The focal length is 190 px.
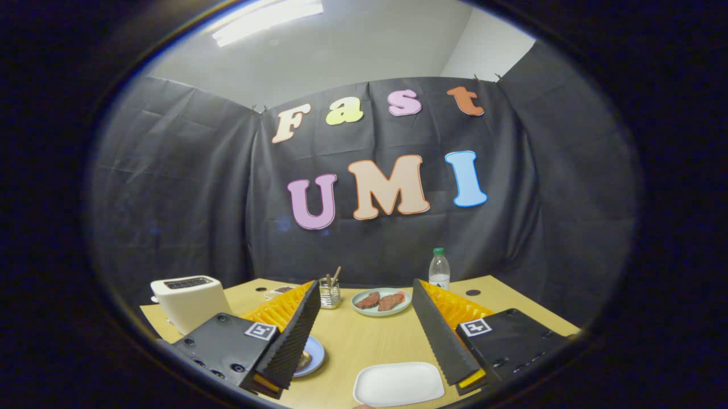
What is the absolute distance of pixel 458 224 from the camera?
83.6 centimetres

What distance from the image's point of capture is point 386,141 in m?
0.961

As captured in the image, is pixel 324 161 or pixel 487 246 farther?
pixel 324 161

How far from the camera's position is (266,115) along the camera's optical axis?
117.4cm

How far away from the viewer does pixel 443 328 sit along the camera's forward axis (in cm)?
7.3

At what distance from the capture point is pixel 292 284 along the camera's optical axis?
874 millimetres

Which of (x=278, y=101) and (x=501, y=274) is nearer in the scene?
(x=501, y=274)

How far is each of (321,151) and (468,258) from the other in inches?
41.33

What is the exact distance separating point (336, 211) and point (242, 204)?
0.688 m

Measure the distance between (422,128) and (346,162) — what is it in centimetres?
48.8

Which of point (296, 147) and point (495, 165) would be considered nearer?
point (495, 165)

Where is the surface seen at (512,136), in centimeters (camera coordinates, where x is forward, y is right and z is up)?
(73.6, 80.9, 49.2)

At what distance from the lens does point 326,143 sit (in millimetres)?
1033

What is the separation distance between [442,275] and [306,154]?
1.030m

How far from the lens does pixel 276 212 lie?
105.0cm

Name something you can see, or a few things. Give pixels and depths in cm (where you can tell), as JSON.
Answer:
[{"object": "round pale-green plate", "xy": [380, 301], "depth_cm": 57.3}, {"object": "round pale-blue plate", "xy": [313, 355]}, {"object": "small clear glass cup", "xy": [329, 293]}, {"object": "pale wooden tabletop", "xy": [364, 341], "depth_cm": 36.3}, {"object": "green cap", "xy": [438, 251], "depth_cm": 50.2}]

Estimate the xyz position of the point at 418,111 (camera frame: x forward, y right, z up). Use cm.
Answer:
(94.1, 29.4, 68.9)

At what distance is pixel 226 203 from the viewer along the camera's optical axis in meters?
0.925
